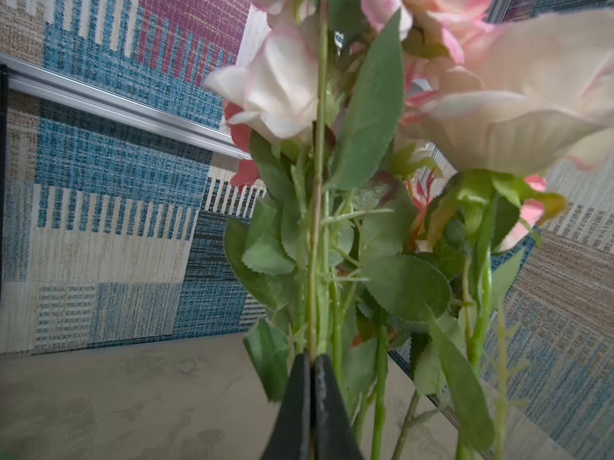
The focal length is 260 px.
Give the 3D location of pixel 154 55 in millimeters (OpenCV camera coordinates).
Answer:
(-205, -222, 358)

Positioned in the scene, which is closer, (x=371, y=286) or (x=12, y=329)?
(x=371, y=286)

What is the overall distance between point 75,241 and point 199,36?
33.8cm

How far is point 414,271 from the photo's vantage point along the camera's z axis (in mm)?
143

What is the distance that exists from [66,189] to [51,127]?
0.08 metres

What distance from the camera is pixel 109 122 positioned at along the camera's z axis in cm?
37.0

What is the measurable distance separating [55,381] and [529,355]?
2.687 ft

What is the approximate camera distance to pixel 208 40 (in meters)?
0.38

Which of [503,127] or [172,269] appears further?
[172,269]

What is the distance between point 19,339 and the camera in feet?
1.34

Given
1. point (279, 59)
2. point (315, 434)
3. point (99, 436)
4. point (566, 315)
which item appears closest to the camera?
point (315, 434)

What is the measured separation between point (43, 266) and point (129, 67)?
11.59 inches

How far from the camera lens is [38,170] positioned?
1.177 feet

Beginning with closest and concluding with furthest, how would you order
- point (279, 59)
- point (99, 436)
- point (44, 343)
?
point (279, 59)
point (99, 436)
point (44, 343)

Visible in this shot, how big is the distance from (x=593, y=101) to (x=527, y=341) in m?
0.62

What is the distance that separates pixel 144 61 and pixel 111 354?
438 mm

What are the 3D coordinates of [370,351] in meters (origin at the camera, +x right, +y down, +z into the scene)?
(0.037, 0.067, 0.153)

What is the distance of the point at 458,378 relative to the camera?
0.11 m

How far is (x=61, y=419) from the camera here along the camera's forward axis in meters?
0.36

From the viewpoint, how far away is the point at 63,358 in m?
0.43

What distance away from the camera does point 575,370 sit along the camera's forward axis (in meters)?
0.46

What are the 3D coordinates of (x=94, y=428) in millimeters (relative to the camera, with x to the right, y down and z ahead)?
(-276, 244, 361)

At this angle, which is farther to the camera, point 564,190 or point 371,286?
point 564,190
